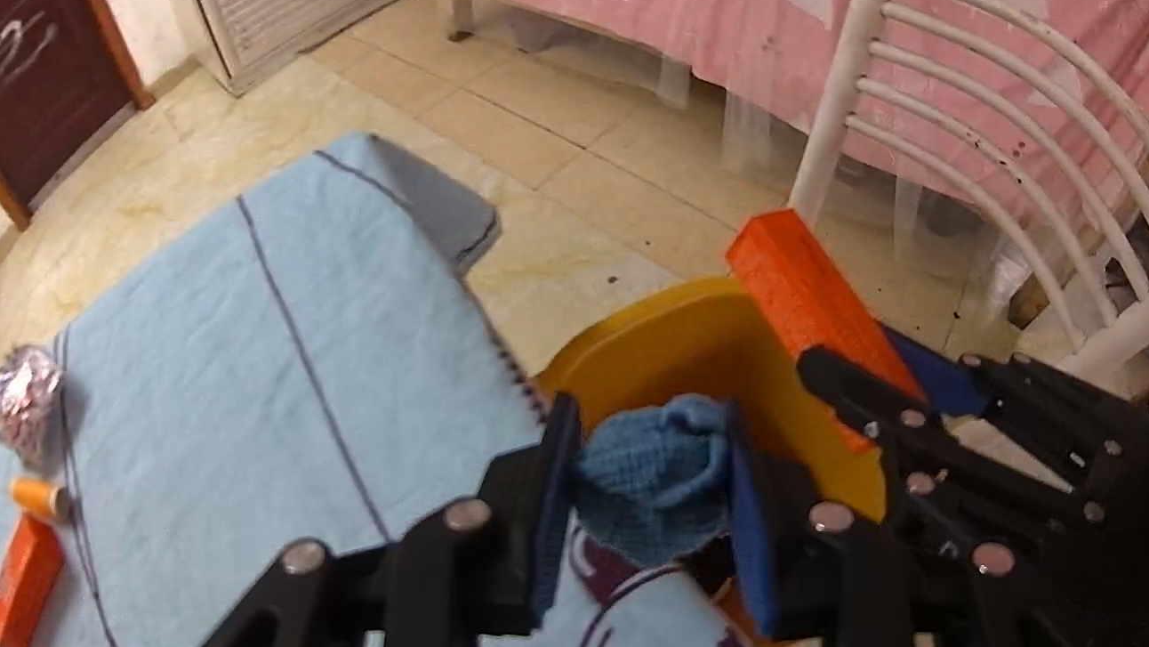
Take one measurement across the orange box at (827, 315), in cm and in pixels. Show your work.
True size: about 3.2 cm
Edge pixels: (784, 347), (855, 295)
Apparent size = sqrt((855 - 784)^2 + (347 - 295)^2) = 88 px
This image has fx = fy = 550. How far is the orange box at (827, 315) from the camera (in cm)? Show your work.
Depth = focal length * true size / apparent size = 550 * 3.2 / 88 = 20.0 cm
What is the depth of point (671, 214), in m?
1.272
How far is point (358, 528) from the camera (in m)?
0.163
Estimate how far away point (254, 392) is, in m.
0.187
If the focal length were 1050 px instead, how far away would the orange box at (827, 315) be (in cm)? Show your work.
Depth = focal length * true size / apparent size = 1050 * 3.2 / 88 = 38.2 cm
